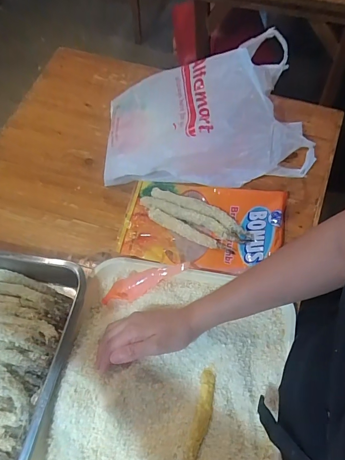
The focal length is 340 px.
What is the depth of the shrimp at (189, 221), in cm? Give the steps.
Opposite edges: (142, 195), (244, 243)
Real size ≈ 18.2 cm
Size in pixels = √((244 − 142)² + (243 − 195)²) = 113 px
Depth = focal length × real size / size in pixels = 340 × 18.2 / 113 = 54.8 cm
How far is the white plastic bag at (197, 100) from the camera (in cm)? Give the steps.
Opposite edges: (106, 149), (315, 150)
Real size ≈ 34.6 cm
Size in pixels = √((315 − 106)² + (150 − 149)²) = 209 px
Depth = focal length × real size / size in pixels = 340 × 34.6 / 209 = 56.3 cm
